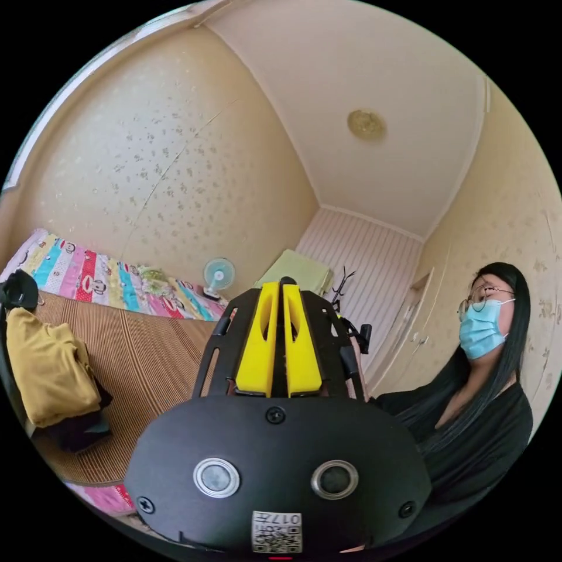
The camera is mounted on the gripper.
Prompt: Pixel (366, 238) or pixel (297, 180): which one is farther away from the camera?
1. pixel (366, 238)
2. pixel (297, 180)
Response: 1. pixel (366, 238)

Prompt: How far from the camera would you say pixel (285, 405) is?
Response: 5 cm

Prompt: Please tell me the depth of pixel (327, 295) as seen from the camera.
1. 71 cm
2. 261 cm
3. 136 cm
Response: 2. 261 cm

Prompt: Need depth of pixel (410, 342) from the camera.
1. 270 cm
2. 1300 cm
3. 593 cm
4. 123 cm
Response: 4. 123 cm

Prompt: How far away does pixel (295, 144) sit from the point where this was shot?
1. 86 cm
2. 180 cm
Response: 2. 180 cm

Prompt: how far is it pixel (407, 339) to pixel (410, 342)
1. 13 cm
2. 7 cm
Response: 1. 13 cm

